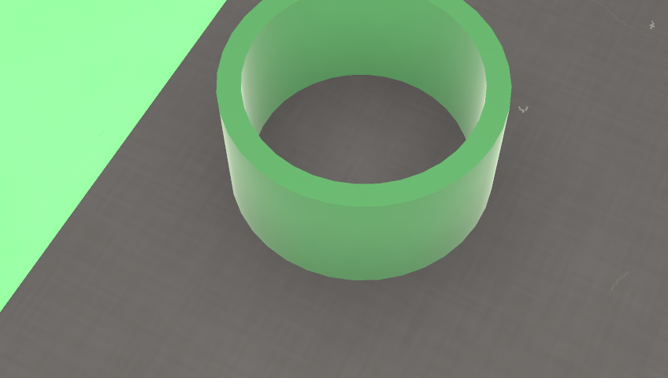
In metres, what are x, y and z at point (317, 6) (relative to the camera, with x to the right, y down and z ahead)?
(-0.005, -0.060, 0.362)

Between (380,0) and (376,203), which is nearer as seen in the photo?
(376,203)

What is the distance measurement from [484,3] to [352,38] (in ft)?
0.211

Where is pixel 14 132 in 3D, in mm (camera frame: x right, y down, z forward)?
(-114, -20, 388)

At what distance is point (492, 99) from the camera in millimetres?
333

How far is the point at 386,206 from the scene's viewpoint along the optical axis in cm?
31.5

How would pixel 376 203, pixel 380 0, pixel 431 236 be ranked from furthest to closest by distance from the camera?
1. pixel 380 0
2. pixel 431 236
3. pixel 376 203

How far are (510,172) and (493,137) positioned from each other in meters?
0.053

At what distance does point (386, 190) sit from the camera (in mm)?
317

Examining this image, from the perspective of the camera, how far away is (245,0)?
41.7cm

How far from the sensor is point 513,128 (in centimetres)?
38.6

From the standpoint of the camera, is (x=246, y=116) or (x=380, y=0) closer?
(x=246, y=116)

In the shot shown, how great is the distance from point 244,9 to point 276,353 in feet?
0.463

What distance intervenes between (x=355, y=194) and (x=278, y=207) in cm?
2.8

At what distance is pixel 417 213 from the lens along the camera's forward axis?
0.324 meters

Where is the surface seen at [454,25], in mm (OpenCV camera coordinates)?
(39, -53, 352)

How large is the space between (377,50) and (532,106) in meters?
0.059

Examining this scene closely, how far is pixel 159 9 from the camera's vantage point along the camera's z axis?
417mm

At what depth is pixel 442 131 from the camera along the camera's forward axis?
15.17 inches

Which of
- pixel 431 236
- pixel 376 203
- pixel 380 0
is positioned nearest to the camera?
pixel 376 203

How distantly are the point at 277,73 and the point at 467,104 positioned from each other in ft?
0.216

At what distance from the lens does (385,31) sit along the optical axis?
1.232 ft
